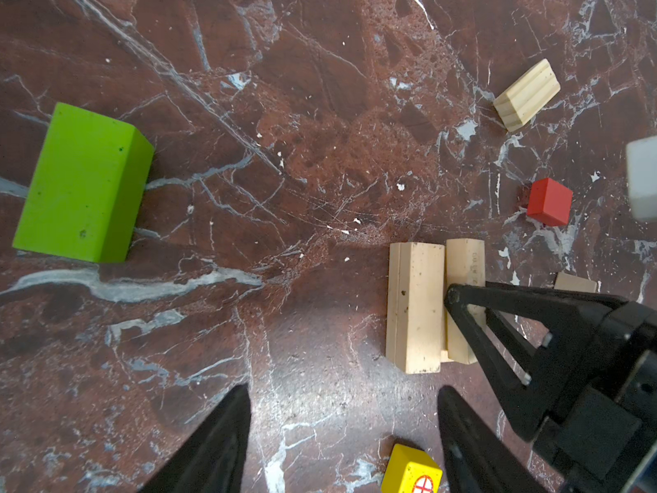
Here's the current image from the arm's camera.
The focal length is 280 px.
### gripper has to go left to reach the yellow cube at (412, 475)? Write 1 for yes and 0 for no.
0

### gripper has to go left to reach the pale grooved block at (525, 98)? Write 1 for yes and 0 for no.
0

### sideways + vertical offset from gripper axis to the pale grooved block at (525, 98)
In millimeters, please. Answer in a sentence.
The gripper should go 150 mm to the right and 87 mm up.

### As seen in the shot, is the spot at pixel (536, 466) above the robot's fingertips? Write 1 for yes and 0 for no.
0.

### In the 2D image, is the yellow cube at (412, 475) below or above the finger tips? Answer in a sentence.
The yellow cube at (412, 475) appears below the finger tips in the 2D image.

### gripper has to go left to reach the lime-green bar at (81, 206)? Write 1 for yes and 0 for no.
1

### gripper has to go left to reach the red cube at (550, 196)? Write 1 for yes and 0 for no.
0

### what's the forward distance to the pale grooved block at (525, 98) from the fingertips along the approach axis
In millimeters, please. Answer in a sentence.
The approach-axis offset between the TCP and the pale grooved block at (525, 98) is 192 mm.

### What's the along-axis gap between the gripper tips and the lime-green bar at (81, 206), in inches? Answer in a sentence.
The approach depth from the fingertips to the lime-green bar at (81, 206) is about 2.3 in.

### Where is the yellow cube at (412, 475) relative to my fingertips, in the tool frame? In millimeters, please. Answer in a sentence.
The gripper should go 43 mm to the right, 113 mm down and 34 mm forward.

